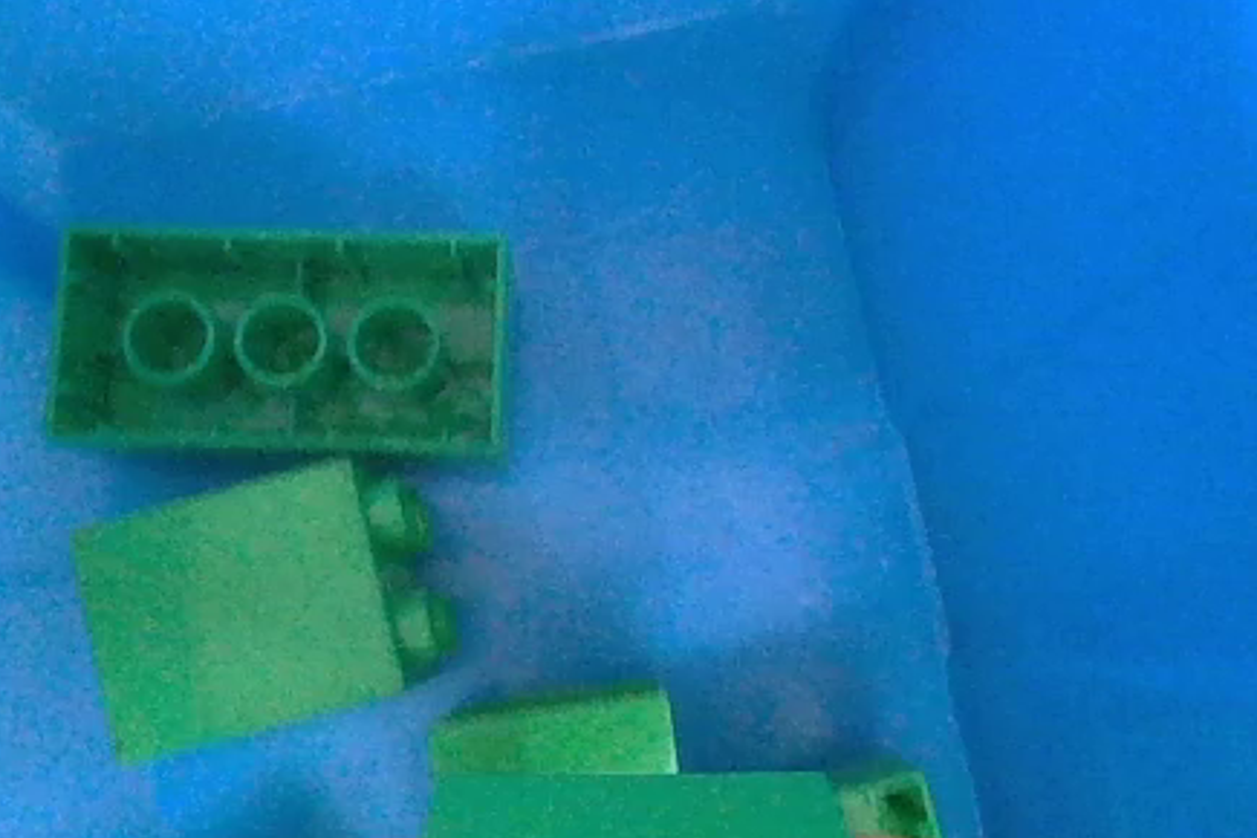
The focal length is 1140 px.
Prompt: How wide is the green lego at (200,339), for grasping purposes?
Response: Just about 3.0 centimeters.

Prompt: If you measured the green lego at (200,339) with a tape, what would you get along its longest side?
Response: It comes to about 6.3 centimeters.

Prompt: Please report the distance between the lens and the small green brick at (885,798).
Response: I'd say 16.0 centimeters.

